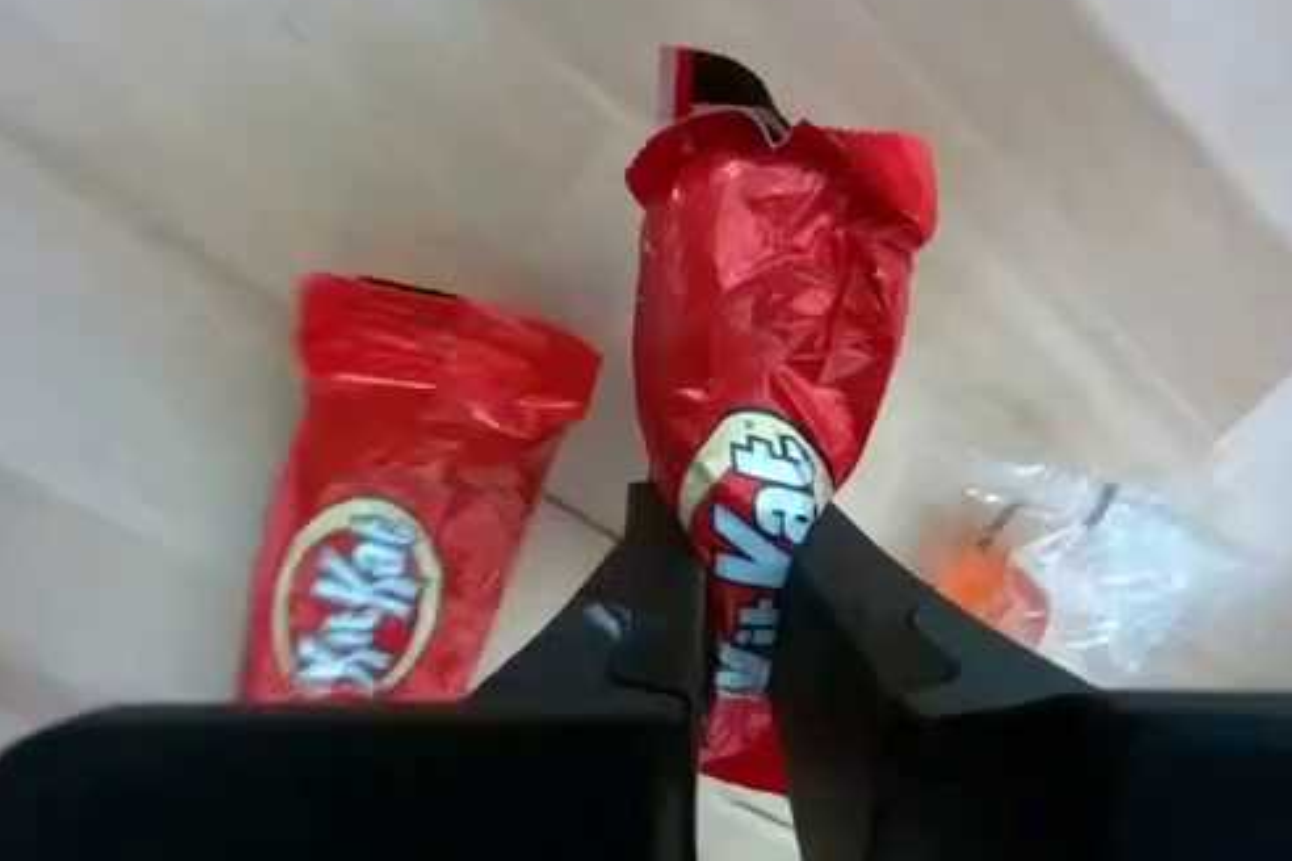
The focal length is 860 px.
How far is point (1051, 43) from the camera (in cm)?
10.5
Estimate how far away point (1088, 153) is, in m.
0.11
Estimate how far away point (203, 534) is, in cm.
12.7
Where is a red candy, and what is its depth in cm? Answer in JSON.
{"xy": [447, 384], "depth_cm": 10.3}
